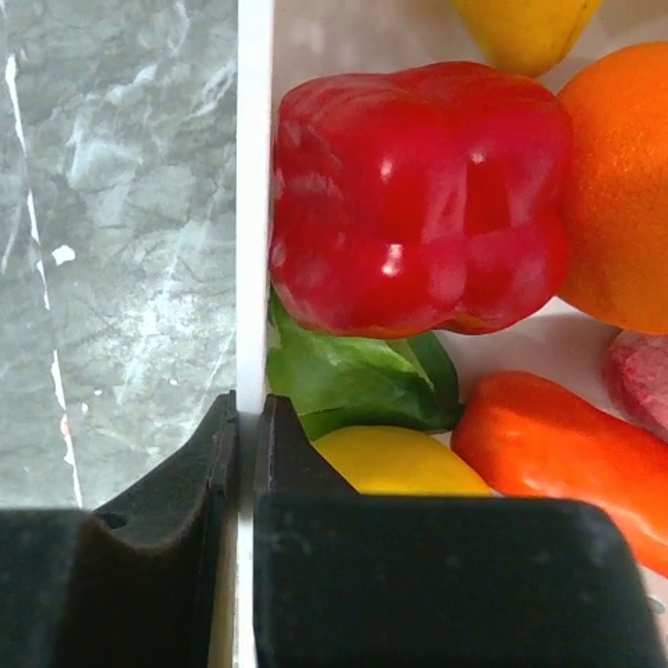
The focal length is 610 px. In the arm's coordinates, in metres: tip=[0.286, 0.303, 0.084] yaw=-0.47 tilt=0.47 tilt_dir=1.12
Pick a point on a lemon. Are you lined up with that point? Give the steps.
Lemon: at (390, 459)
Where the gripper would land: (261, 365)
Offset right in the image ≈ 0.036 m
Offset up in the image ≈ -0.022 m
Image right, in the arm's axes = (cos(yaw), sin(yaw)) = (cos(-0.47), sin(-0.47)) = (0.892, -0.453)
Image up, in the arm's axes = (-sin(yaw), cos(yaw)) = (0.453, 0.892)
Move = offset right * image right + offset up * image up = 0.036 * (0.892, -0.453) + (-0.022) * (0.453, 0.892) = (0.022, -0.036) m
New position = tip + move = (0.286, 0.303) + (0.022, -0.036) = (0.308, 0.267) m
Length of the move = sqrt(0.022^2 + (-0.036)^2) = 0.042 m
Lined up (within 0.02 m)? 0.042 >= 0.02, so no
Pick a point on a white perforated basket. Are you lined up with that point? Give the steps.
White perforated basket: at (324, 35)
Where the gripper would land: (261, 365)
Offset right in the image ≈ 0.018 m
Offset up in the image ≈ 0.086 m
Image right, in the arm's axes = (cos(yaw), sin(yaw)) = (cos(-0.47), sin(-0.47)) = (0.892, -0.453)
Image up, in the arm's axes = (-sin(yaw), cos(yaw)) = (0.453, 0.892)
Move = offset right * image right + offset up * image up = 0.018 * (0.892, -0.453) + 0.086 * (0.453, 0.892) = (0.055, 0.069) m
New position = tip + move = (0.286, 0.303) + (0.055, 0.069) = (0.341, 0.372) m
Length of the move = sqrt(0.055^2 + 0.069^2) = 0.088 m
Lined up (within 0.02 m)? 0.088 >= 0.02, so no
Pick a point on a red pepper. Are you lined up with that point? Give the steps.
Red pepper: at (419, 247)
Where the gripper would land: (261, 365)
Offset right in the image ≈ 0.033 m
Offset up in the image ≈ 0.046 m
Image right, in the arm's axes = (cos(yaw), sin(yaw)) = (cos(-0.47), sin(-0.47)) = (0.892, -0.453)
Image up, in the arm's axes = (-sin(yaw), cos(yaw)) = (0.453, 0.892)
Move = offset right * image right + offset up * image up = 0.033 * (0.892, -0.453) + 0.046 * (0.453, 0.892) = (0.050, 0.026) m
New position = tip + move = (0.286, 0.303) + (0.050, 0.026) = (0.336, 0.329) m
Length of the move = sqrt(0.050^2 + 0.026^2) = 0.056 m
Lined up (within 0.02 m)? 0.056 >= 0.02, so no
